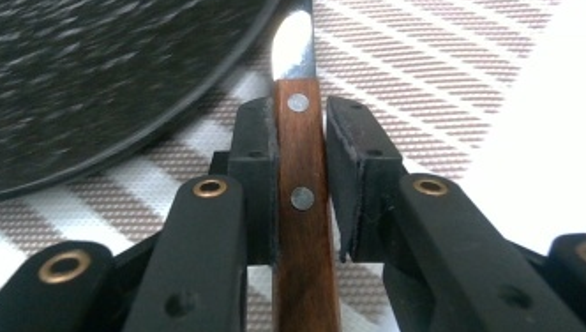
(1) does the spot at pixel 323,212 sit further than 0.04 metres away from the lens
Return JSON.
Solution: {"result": true}
